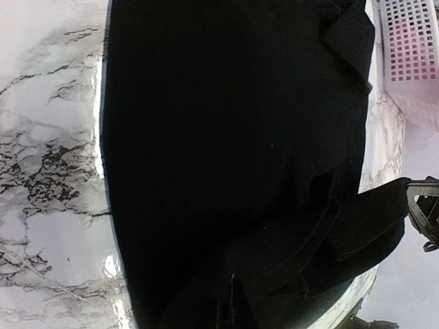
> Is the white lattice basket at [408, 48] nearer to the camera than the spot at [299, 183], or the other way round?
spot at [299, 183]
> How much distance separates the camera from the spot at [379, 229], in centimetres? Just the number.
17
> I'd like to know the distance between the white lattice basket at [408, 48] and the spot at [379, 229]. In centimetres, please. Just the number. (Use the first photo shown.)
29
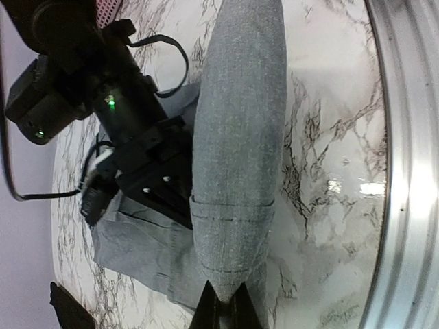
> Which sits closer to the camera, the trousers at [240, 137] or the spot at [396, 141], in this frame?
trousers at [240, 137]
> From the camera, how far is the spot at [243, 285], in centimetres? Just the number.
8
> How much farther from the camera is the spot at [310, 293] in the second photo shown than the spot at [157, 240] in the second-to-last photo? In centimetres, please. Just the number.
6
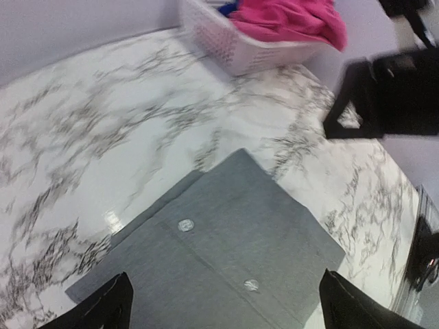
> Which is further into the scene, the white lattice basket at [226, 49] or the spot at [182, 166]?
white lattice basket at [226, 49]
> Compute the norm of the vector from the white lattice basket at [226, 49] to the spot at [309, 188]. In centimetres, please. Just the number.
27
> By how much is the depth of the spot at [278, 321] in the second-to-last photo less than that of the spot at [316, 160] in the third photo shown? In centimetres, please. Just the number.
19
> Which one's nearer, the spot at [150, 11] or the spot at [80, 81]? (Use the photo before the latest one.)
spot at [80, 81]
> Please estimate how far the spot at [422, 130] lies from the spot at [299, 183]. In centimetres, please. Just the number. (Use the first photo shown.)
54
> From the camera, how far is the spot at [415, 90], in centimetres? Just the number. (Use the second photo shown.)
15
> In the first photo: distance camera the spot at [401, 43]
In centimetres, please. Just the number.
25
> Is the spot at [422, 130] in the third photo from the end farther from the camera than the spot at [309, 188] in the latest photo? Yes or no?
Yes
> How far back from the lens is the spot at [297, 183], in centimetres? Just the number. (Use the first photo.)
17
